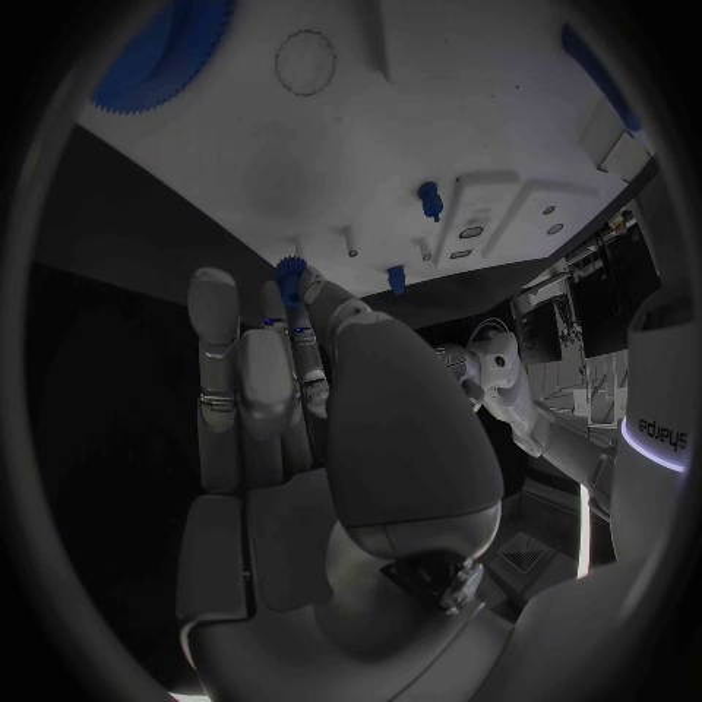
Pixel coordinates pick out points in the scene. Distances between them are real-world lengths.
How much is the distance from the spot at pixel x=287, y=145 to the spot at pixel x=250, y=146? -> 18 mm
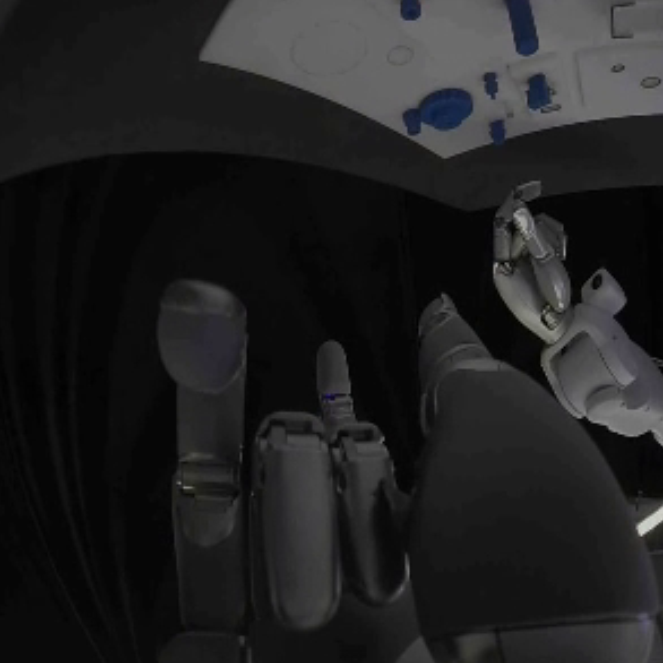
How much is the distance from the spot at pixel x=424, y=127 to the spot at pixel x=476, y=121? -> 69 mm
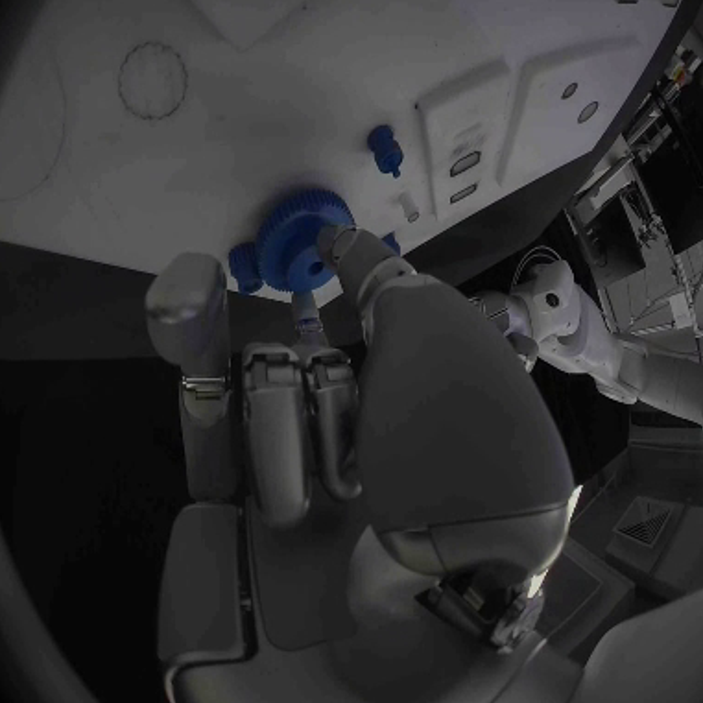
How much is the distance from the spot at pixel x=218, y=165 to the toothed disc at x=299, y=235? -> 54 mm
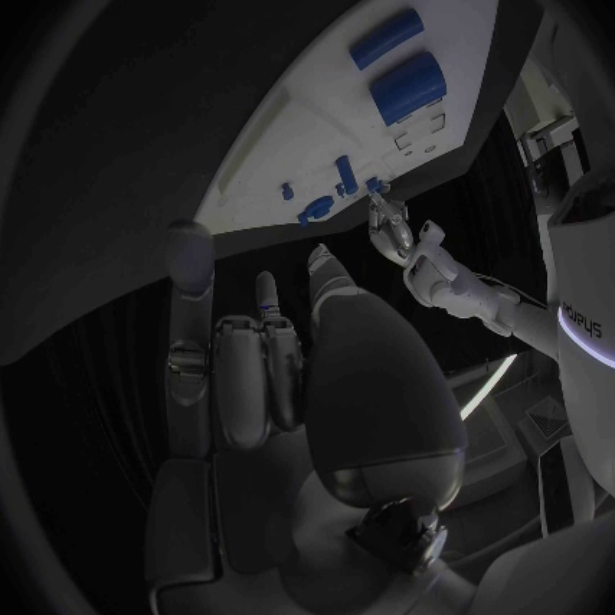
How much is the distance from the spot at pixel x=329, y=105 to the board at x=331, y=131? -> 23 mm
